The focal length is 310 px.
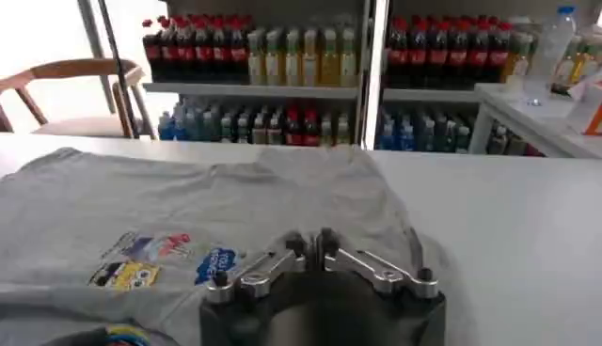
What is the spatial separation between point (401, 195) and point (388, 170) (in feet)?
0.225

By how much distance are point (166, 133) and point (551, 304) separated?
1.427m

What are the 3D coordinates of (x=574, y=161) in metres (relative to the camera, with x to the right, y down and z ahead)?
(0.443, -0.029, 0.506)

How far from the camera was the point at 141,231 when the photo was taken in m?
0.341

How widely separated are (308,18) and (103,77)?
4.542ft

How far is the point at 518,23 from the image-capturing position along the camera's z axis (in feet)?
4.051

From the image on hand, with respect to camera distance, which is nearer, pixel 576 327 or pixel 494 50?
pixel 576 327

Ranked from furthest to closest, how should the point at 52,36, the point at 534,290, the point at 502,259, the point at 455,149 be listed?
the point at 52,36 → the point at 455,149 → the point at 502,259 → the point at 534,290

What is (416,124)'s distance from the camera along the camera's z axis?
1298 millimetres

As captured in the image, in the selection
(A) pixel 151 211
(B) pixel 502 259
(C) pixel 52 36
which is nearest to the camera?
(B) pixel 502 259

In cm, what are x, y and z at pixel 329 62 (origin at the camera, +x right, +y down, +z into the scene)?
(9.5, -44.2, 118.3)

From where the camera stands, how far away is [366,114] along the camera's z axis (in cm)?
112.0

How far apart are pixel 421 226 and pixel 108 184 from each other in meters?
0.416

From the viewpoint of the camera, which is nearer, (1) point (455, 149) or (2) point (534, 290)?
(2) point (534, 290)

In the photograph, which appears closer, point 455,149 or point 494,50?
point 494,50

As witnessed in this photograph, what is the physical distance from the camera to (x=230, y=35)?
1193 mm

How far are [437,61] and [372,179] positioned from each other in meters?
0.905

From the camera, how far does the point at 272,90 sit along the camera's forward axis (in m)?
1.227

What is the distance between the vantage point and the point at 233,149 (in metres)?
0.542

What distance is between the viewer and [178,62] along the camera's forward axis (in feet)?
4.093

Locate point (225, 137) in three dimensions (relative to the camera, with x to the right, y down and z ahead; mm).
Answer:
(-344, -178, 1352)

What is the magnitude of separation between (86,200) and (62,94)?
215.6 centimetres

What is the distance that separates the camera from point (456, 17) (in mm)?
1243
